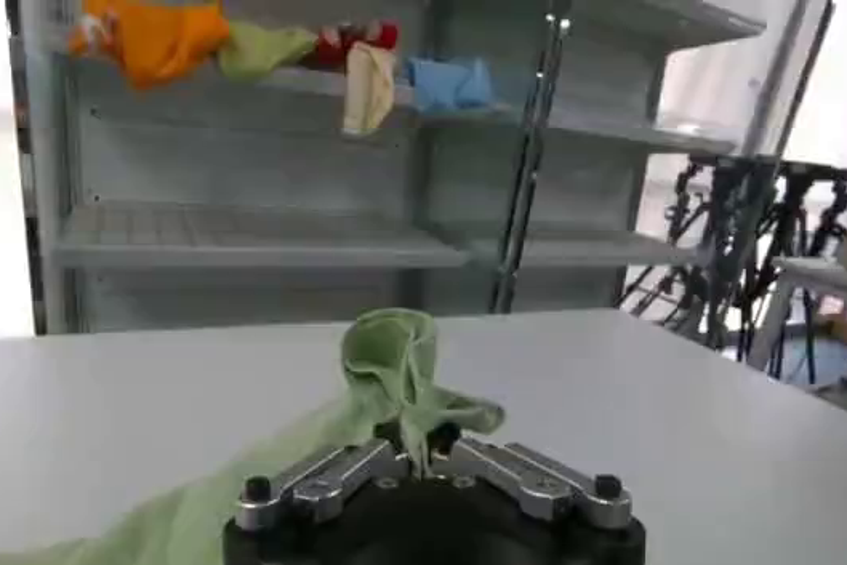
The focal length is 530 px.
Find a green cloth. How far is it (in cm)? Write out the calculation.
Location: (260, 50)
Edge pixels: (220, 48), (301, 57)
Apparent size = √((301 - 220)² + (57 - 48)²) = 81 px
True size ≈ 14.3 cm
Distance = focal length × true size / apparent size = 530 × 14.3 / 81 = 93.6 cm
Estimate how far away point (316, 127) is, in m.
1.409
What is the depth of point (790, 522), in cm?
37.1
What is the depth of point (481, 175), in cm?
160.6
